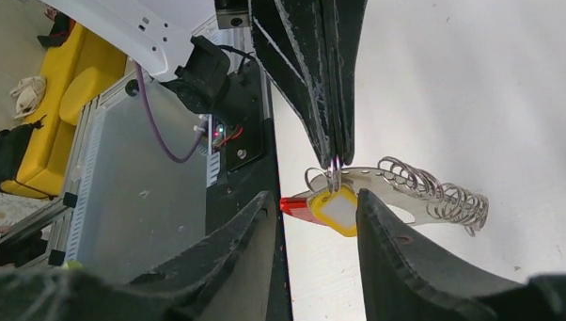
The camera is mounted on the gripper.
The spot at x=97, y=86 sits 241 centimeters from the camera.
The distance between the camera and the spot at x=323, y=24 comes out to 16 centimeters.
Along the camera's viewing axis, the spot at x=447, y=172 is 40 centimeters out.
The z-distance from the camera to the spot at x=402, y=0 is 54 centimeters.
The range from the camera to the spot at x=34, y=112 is 260 centimeters.
